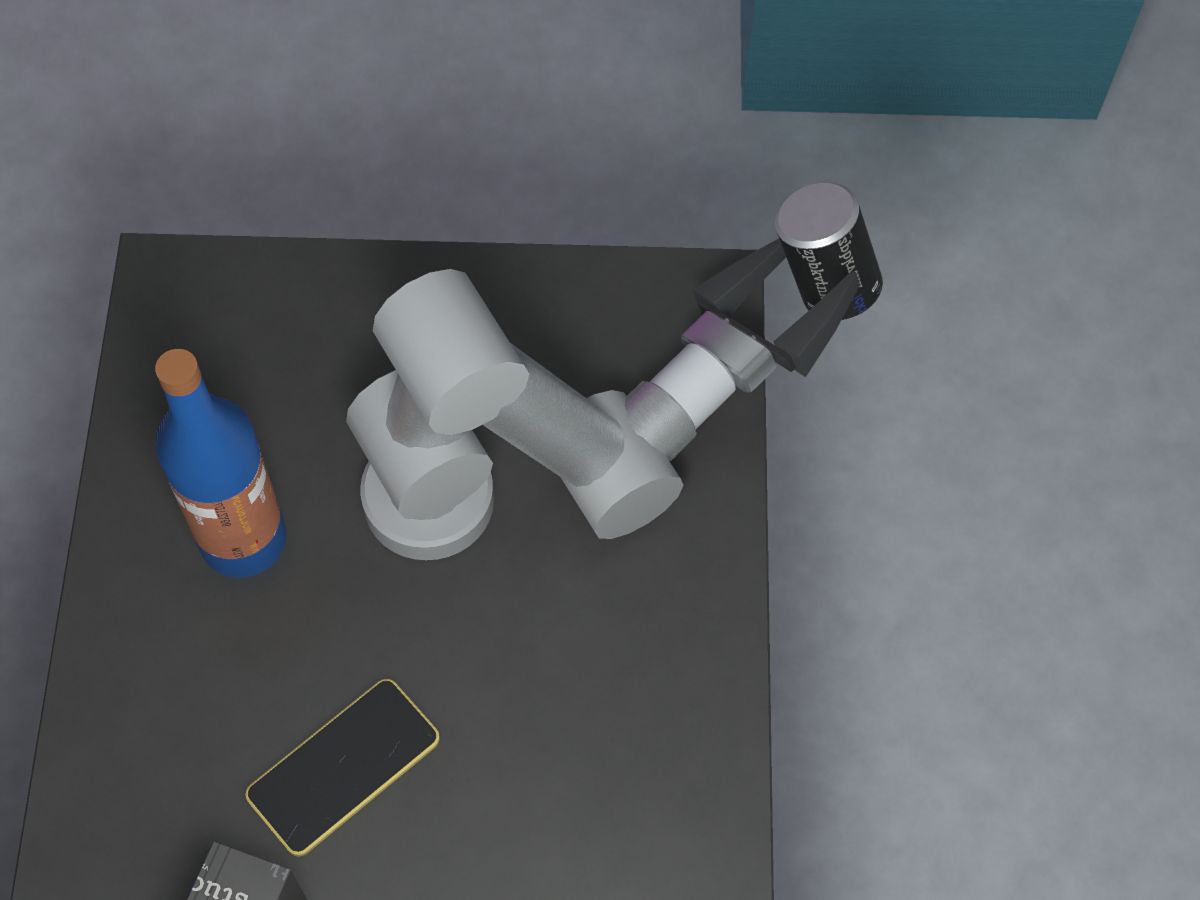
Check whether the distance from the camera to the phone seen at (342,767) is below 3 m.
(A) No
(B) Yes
B
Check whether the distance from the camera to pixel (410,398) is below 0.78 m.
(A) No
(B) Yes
A
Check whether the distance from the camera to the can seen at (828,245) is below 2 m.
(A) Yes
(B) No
A
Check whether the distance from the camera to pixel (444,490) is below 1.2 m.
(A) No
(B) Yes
A
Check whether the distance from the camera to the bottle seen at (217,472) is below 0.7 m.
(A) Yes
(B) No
B
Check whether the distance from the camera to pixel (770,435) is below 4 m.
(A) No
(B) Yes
B
